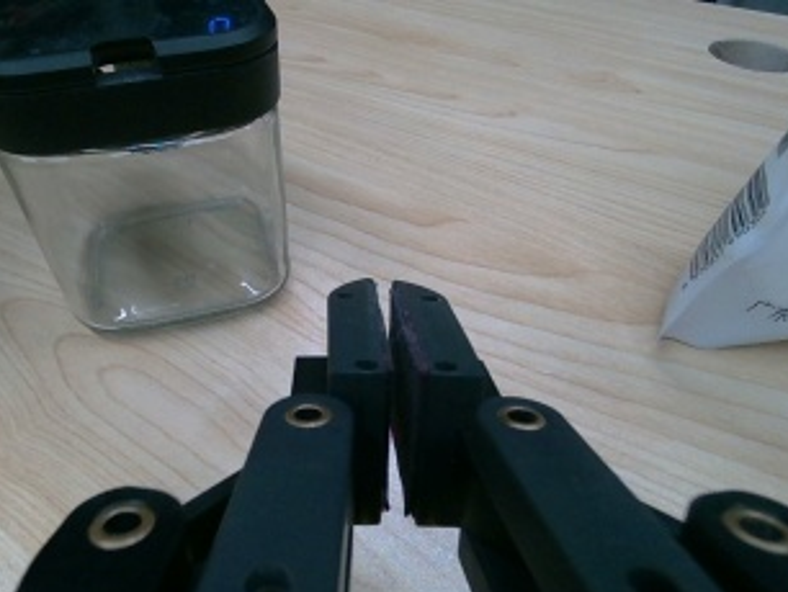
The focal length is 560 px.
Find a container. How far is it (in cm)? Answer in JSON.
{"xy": [122, 88], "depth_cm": 12.1}
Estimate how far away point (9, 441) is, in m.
0.15
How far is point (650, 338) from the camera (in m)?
0.18
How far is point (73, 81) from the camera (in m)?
0.12
